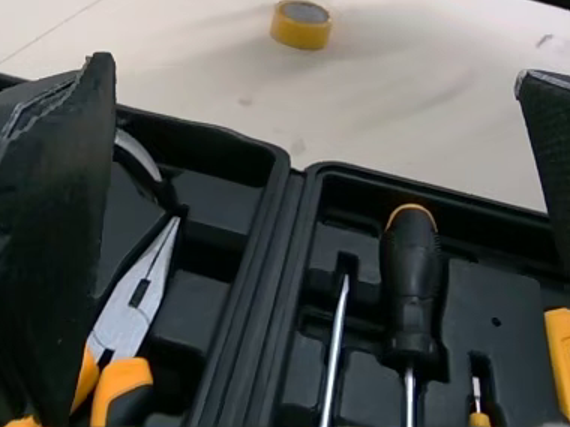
(1) Sweeping your eyes across the image from right to left, which do you reach first, the yellow tape roll at [300, 21] or the black-handled screwdriver at [414, 265]?
Solution: the black-handled screwdriver
(2) Scanning this image right to left, as in Arabic, would you reach the black-handled screwdriver at [414, 265] before or after the centre?
Solution: before
(3) If you moved straight from the lens to each object at the same pace, which trip, to the black-handled screwdriver at [414, 265] or the yellow tape roll at [300, 21], would be slower?
Solution: the yellow tape roll
(4) A caption banner slides in from one edge of the photo. From which edge, bottom or top, must it come to cover the black-handled screwdriver at [414, 265] before the yellow tape roll at [300, 21]?
Solution: bottom
(5) Scanning upward from the bottom edge of the image, which of the yellow tape roll at [300, 21] or the black-handled screwdriver at [414, 265] do you hit first?
Solution: the black-handled screwdriver
